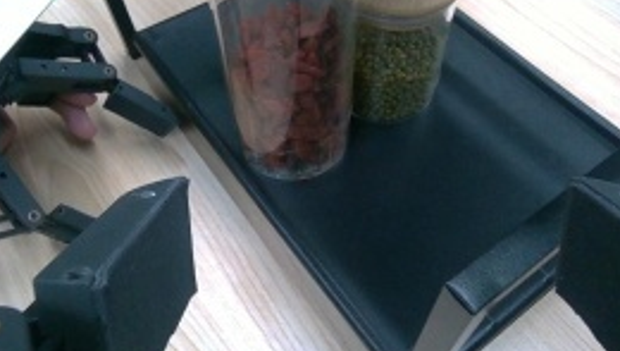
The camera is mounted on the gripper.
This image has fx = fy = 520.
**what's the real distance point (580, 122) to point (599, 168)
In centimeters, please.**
19.4 cm

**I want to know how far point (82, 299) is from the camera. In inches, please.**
2.5 in

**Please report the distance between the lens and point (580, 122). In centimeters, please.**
30.8 cm

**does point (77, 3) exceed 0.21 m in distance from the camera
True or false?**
True

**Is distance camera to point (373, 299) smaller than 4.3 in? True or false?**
False

